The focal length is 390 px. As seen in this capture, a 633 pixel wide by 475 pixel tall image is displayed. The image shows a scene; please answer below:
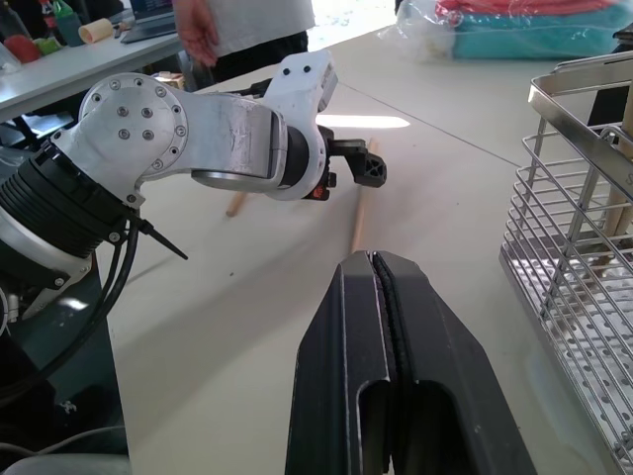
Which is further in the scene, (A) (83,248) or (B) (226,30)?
(B) (226,30)

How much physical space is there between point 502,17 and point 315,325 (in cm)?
59.3

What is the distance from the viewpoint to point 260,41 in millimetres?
984

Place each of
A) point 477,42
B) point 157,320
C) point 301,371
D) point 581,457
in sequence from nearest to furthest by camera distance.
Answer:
1. point 301,371
2. point 581,457
3. point 157,320
4. point 477,42

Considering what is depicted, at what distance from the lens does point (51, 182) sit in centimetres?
20.3

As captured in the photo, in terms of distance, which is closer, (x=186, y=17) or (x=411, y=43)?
(x=411, y=43)

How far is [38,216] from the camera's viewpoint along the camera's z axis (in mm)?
204

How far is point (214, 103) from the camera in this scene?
0.733ft

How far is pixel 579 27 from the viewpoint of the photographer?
19.40 inches

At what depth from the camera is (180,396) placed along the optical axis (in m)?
0.255

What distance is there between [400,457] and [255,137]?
0.206 meters

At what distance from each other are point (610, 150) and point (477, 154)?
0.273 meters

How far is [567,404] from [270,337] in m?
0.182

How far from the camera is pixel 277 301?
0.300 m

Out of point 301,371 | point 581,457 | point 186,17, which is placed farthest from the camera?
point 186,17

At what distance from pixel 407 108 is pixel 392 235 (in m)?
0.255

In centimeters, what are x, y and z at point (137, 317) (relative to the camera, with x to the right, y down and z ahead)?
(-14.3, 6.3, 31.3)

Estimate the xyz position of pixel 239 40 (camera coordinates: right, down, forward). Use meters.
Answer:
(-0.188, -0.505, 0.972)

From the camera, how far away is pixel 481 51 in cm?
54.9

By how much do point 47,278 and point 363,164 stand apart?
24.0cm

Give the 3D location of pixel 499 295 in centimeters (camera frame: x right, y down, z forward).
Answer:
(12.8, 3.9, 26.6)

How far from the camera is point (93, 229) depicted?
0.217 m
